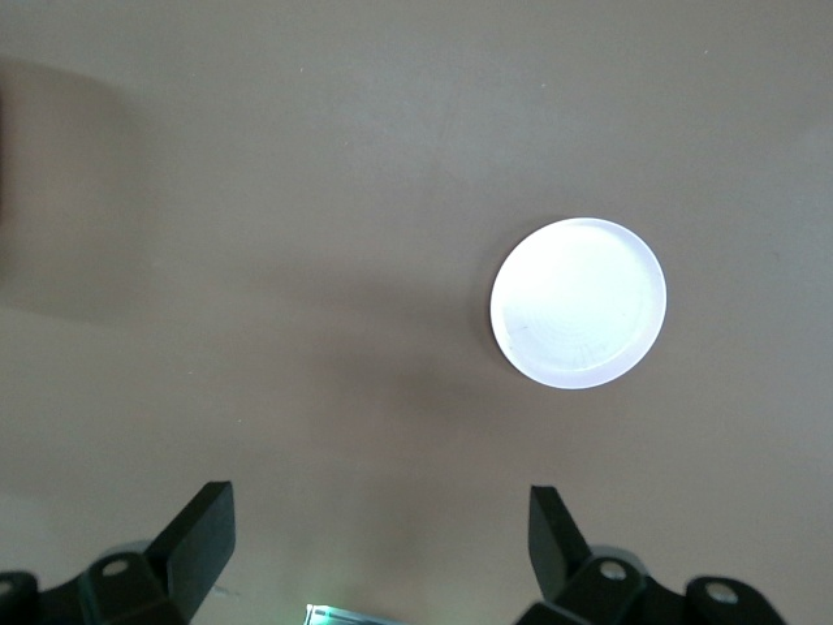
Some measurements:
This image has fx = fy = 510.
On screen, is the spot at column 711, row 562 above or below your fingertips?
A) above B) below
B)
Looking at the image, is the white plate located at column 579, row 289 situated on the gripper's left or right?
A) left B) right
B)
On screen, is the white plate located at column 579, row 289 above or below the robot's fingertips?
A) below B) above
B)
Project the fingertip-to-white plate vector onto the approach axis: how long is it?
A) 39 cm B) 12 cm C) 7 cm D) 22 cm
A)
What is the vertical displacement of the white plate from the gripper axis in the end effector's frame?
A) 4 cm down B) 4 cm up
B)
